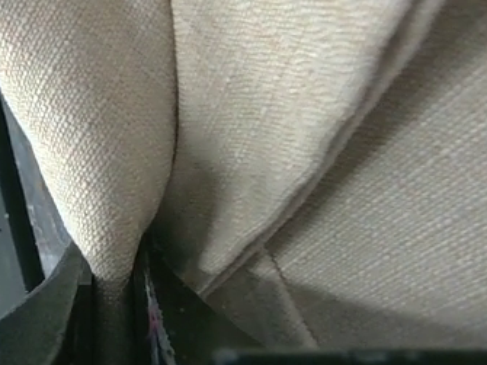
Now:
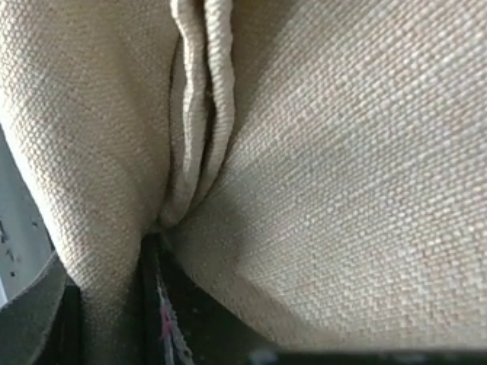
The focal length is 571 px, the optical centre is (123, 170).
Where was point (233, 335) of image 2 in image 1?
on the gripper
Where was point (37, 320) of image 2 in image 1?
on the gripper
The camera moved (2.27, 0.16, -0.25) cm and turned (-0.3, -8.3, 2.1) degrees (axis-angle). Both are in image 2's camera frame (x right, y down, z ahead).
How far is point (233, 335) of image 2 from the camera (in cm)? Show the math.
Match in image 1: it moves with the camera, so can't triangulate
Estimated depth ≈ 8.4 cm
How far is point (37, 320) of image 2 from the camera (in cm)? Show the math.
Match in image 1: it moves with the camera, so can't triangulate
Estimated depth ≈ 9.0 cm
